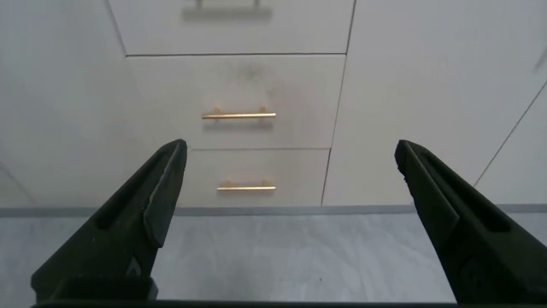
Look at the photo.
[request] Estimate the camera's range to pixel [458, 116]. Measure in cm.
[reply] Around 64.6 cm.
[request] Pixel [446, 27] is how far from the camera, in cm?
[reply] It's 50.5 cm away.
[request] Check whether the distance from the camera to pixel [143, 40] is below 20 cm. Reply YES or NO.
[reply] NO
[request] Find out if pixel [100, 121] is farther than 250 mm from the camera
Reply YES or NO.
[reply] YES
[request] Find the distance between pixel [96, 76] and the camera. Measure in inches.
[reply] Pixel [96, 76] sits about 21.5 in away.
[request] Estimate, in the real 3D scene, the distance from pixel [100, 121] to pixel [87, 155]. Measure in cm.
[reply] 12.6 cm or so.
